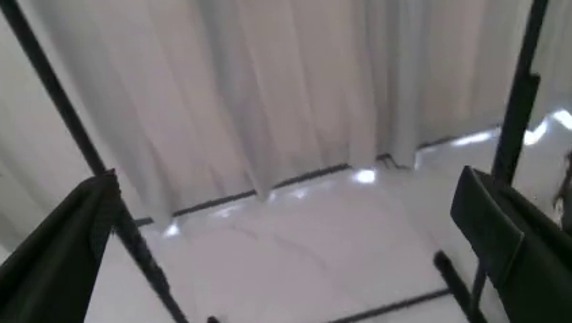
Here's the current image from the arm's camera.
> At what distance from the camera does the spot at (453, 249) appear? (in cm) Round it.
Approximately 137 centimeters.
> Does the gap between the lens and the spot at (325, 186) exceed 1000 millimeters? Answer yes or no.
yes
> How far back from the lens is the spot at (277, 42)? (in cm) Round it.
Somewhere near 137 centimeters.
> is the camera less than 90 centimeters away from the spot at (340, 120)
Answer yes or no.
no
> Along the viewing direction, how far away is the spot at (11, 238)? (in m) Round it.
That's 1.46 meters.
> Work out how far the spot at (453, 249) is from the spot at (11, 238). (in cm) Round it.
Somewhere around 149 centimeters.
